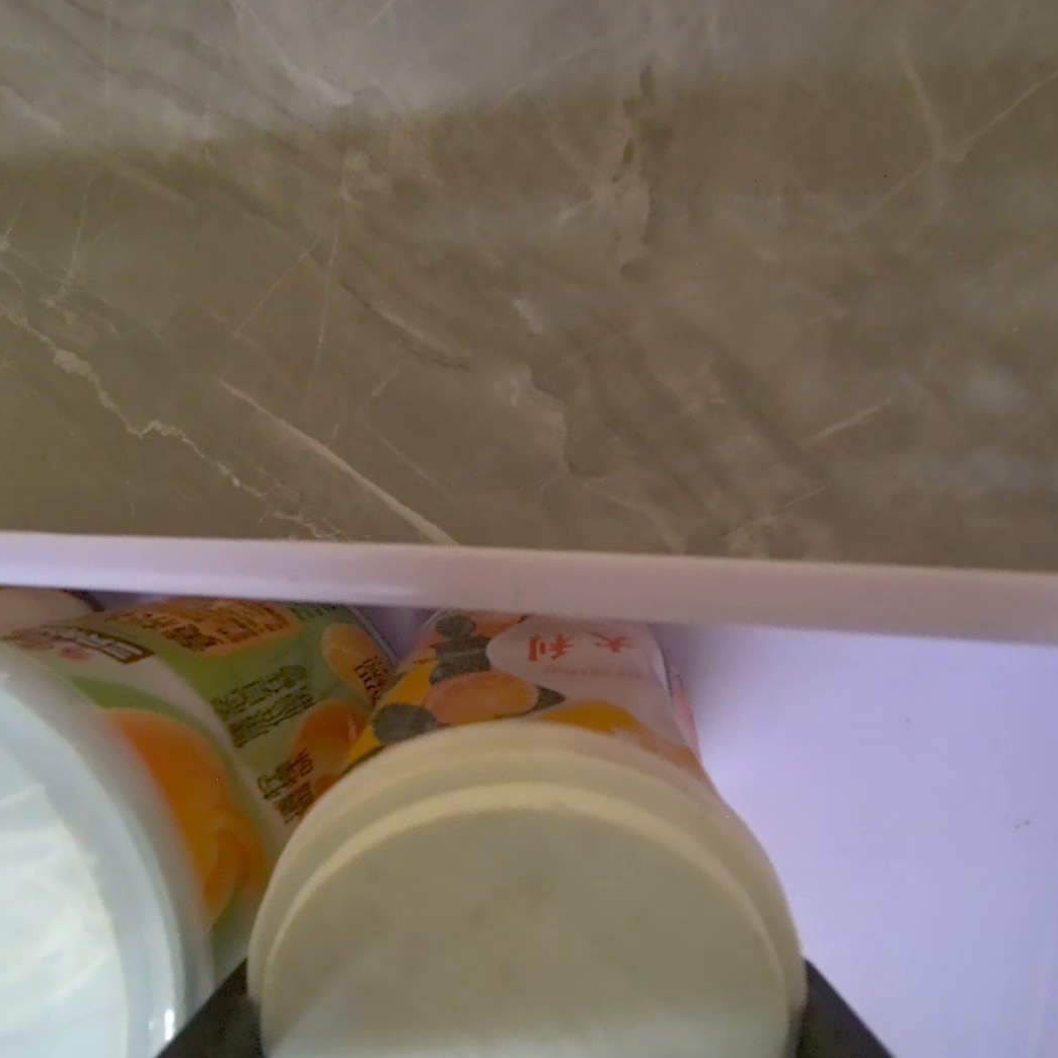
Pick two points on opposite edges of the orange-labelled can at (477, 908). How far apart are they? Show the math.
Physical size: about 5.6 cm
Edge pixels: (261, 908), (787, 908)
Apparent size = 787 - 261 = 526 px
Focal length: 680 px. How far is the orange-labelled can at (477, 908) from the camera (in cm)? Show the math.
Distance from the camera = focal length * physical size / apparent size = 680 * 5.6 / 526 = 7.2 cm
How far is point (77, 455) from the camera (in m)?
0.181
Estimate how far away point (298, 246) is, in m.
0.160
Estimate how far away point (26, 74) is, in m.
0.170
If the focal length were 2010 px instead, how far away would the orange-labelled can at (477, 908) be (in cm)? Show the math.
Distance from the camera = focal length * physical size / apparent size = 2010 * 5.6 / 526 = 21.4 cm
